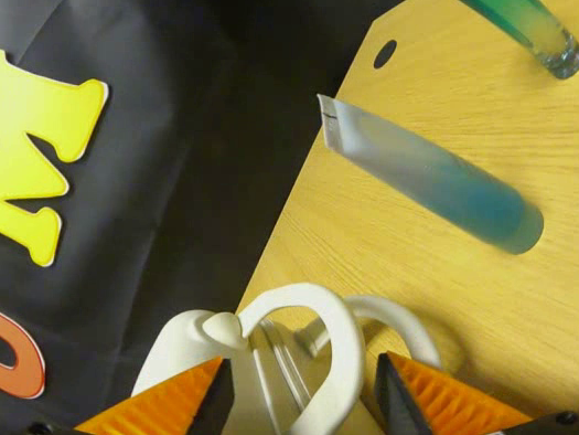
Prompt: depth check: the spot at pixel (543,33) vs the spot at pixel (290,274), which is farther
Response: That would be the spot at pixel (290,274).

Prompt: How far is the spot at pixel (182,32) from the spot at pixel (169,176)?
Response: It's about 0.255 m.

Prompt: Estimate the distance between the camera and the spot at pixel (169,176).
Response: Looks like 0.494 m.

Prompt: Depth to the spot at pixel (182,32), please.
Response: About 0.450 m.

Prompt: Please verify whether the lens is less than 0.2 m from the spot at pixel (276,282).
Response: Nope.

Prompt: What's the camera's distance to the spot at pixel (114,63)?
Response: The depth is 0.442 m.

Prompt: Next, the distance between the spot at pixel (558,126) and the spot at pixel (543,33).
Response: It comes to 0.066 m.

